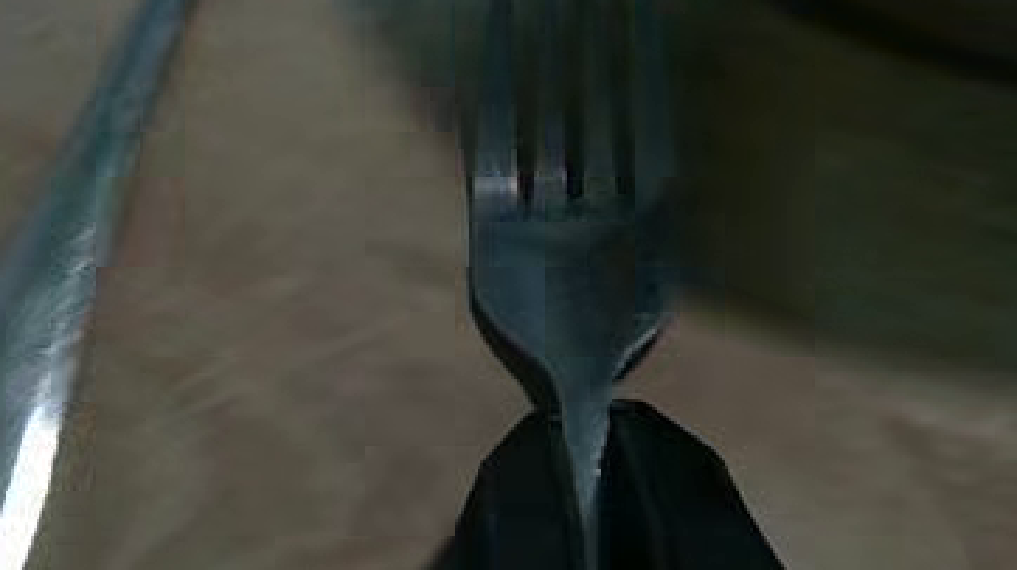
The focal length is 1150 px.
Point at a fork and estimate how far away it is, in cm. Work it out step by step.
Position in the image: (571, 136)
Opposite edges: (470, 279), (664, 279)
Size in the image = 664 − 470 = 194 px
True size ≈ 2.0 cm
Distance from the camera = focal length × true size / size in the image = 1150 × 2.0 / 194 = 11.9 cm
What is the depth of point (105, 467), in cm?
10.2
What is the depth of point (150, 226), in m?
0.114
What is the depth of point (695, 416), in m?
0.103
